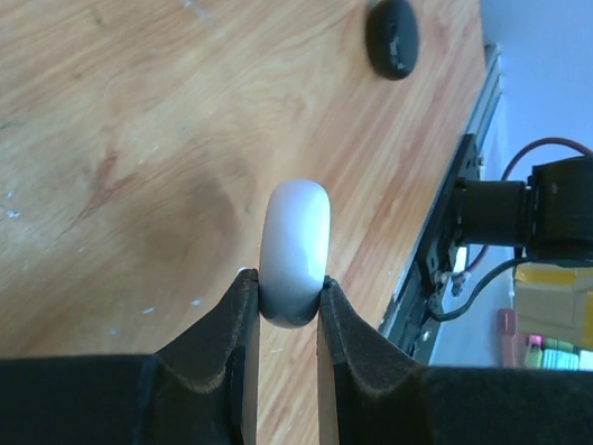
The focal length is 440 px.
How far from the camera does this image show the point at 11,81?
0.105 metres

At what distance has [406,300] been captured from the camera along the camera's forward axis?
1.154 ft

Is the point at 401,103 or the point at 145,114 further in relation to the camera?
the point at 401,103

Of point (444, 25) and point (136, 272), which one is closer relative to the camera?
point (136, 272)

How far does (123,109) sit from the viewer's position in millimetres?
132

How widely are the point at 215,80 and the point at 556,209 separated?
31.1 cm

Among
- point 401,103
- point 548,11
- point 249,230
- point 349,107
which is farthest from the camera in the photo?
point 548,11

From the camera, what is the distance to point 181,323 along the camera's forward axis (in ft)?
0.508

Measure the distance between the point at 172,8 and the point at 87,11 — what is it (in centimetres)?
3.2

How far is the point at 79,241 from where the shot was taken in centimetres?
12.2

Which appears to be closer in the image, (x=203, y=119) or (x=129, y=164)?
(x=129, y=164)

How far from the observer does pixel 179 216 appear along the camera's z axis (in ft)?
0.500

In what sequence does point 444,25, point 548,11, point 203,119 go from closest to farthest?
point 203,119 < point 444,25 < point 548,11

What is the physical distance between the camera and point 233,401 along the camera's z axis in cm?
7.9

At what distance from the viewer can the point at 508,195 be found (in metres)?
0.395

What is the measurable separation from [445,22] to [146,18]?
345mm

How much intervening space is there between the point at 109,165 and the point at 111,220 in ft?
0.054

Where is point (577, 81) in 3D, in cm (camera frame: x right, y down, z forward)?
(38.7, -19.4, 60.4)

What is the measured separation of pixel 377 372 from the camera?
0.231 feet

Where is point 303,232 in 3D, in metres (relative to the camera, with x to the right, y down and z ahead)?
(0.002, 0.003, 0.126)

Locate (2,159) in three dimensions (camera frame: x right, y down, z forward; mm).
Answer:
(-71, -15, 104)

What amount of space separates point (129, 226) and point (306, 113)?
113 millimetres

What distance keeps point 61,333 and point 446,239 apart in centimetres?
35.8
